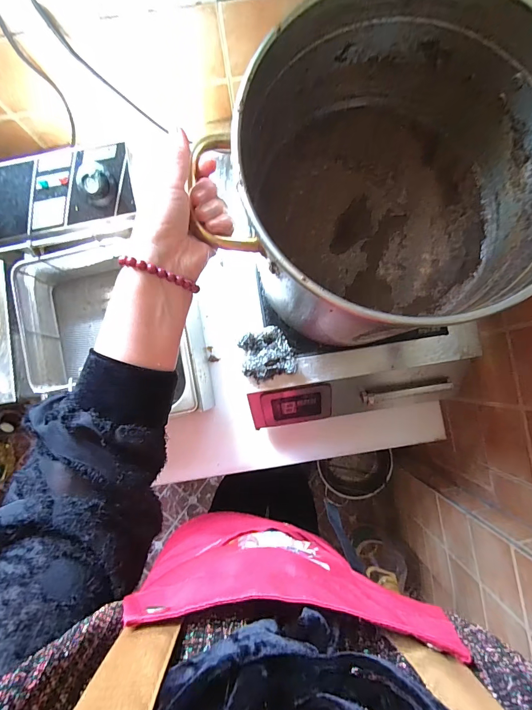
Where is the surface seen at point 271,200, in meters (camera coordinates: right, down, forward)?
(0.006, -0.182, 0.411)

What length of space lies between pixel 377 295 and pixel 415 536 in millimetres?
1048

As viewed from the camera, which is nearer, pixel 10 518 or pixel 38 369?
pixel 10 518

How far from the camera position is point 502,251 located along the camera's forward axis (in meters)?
0.379

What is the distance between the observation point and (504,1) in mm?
294

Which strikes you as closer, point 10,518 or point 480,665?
point 480,665

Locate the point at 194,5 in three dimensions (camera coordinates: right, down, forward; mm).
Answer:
(-109, -532, 532)

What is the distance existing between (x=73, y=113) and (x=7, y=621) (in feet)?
2.591

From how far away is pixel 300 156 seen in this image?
41.1 centimetres

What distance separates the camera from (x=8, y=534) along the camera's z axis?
8.94 inches

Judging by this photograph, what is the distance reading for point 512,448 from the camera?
0.697 meters

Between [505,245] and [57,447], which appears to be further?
[505,245]

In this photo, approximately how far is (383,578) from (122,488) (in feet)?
3.419

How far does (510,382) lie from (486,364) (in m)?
0.062

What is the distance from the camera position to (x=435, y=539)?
3.202ft

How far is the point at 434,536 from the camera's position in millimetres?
982

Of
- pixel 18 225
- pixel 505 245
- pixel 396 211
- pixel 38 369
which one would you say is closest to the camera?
pixel 505 245

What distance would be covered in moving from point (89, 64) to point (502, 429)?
1011mm

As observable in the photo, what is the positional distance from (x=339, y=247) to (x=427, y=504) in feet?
3.003

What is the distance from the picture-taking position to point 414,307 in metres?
0.412

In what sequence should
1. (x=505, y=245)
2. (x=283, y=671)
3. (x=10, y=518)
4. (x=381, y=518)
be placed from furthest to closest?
(x=381, y=518) > (x=505, y=245) > (x=10, y=518) > (x=283, y=671)

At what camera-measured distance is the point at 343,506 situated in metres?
1.324

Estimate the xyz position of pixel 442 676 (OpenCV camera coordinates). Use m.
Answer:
(0.095, 0.174, 0.189)
